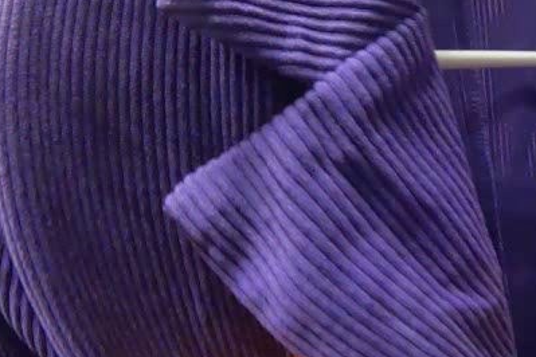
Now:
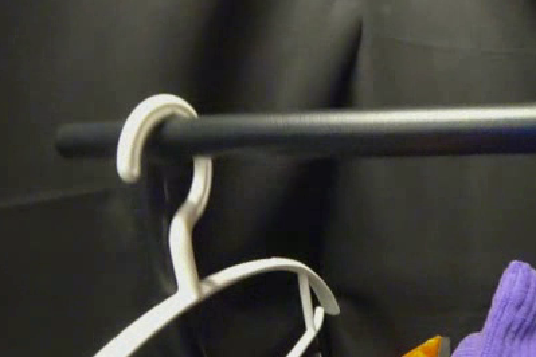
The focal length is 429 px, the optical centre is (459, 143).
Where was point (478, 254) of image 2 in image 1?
hidden
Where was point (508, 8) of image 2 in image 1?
out of view
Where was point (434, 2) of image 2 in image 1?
out of view
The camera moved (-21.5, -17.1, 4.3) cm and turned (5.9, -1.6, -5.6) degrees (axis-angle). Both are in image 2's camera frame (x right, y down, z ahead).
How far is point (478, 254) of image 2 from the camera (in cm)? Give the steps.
Match in image 1: hidden, so can't triangulate
Depth by eye ≈ 49.6 cm
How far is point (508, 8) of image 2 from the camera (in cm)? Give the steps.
Match in image 1: out of view, so can't triangulate
Depth by eye ≈ 51.1 cm
